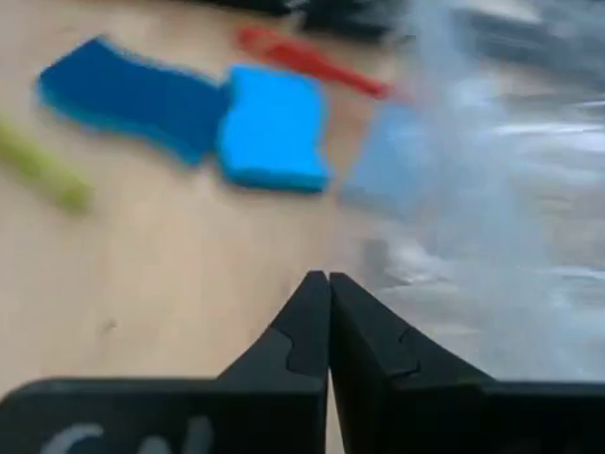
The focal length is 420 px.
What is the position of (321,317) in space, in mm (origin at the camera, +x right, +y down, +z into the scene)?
(3, 17, 78)

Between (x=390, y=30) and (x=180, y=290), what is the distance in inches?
13.85

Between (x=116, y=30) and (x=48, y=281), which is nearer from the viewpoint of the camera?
(x=48, y=281)

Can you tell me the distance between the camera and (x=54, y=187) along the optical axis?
22.5 centimetres

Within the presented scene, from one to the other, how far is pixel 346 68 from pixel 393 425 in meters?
0.386

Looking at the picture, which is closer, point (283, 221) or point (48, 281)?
point (48, 281)

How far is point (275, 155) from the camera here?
0.903 ft

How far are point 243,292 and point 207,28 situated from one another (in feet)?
0.866

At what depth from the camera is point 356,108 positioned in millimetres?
364

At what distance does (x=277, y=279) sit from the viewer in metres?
0.236

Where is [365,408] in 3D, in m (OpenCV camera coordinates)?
(0.011, 0.032, 0.075)

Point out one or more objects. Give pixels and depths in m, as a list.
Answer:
- sponges [200, 118]: 0.283 m

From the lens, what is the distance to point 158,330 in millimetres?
197

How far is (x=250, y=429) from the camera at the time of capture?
0.034 metres

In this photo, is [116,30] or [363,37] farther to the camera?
[363,37]

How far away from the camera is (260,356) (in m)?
0.064

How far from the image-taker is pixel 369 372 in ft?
0.228

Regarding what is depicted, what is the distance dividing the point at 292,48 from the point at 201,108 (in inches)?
5.50
